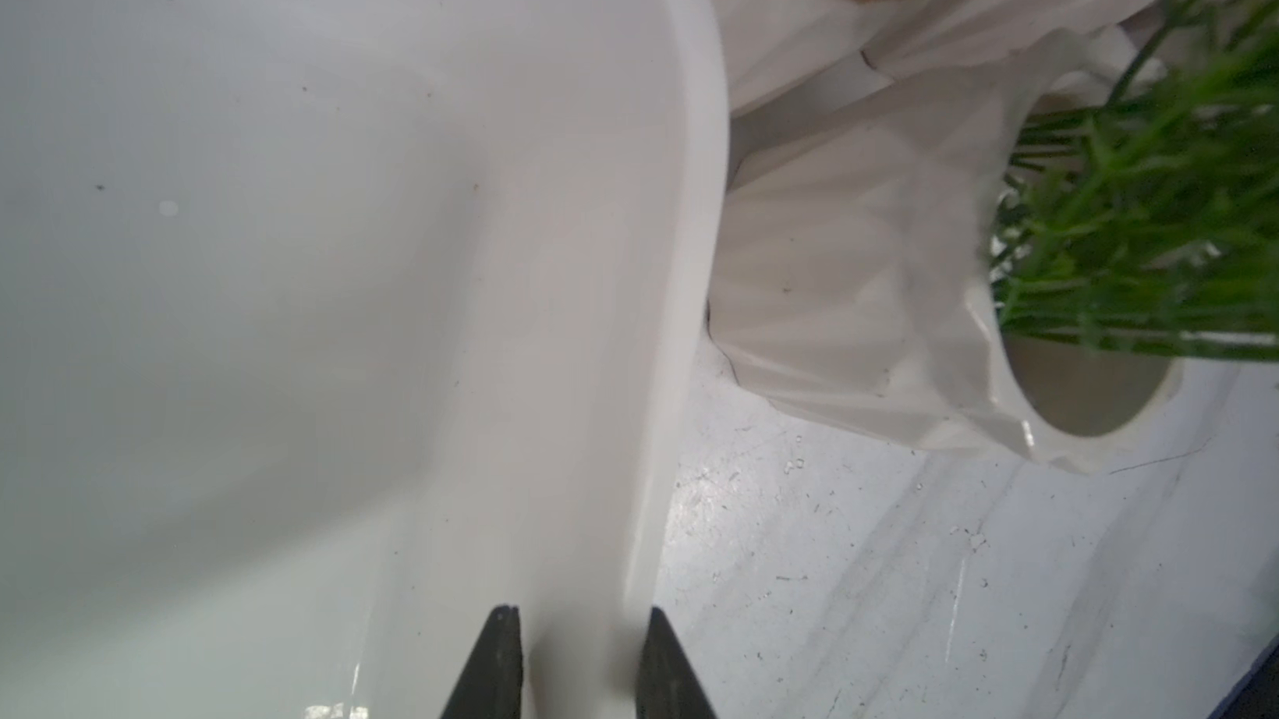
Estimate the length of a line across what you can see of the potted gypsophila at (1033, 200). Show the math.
Actual size ~ 8.1 cm
Opposite edges: (970, 67), (1139, 420)
Size in pixels = sqrt((1139 - 970)**2 + (420 - 67)**2) = 391 px
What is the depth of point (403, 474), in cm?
13.0
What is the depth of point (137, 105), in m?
0.104
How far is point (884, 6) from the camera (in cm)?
9.6
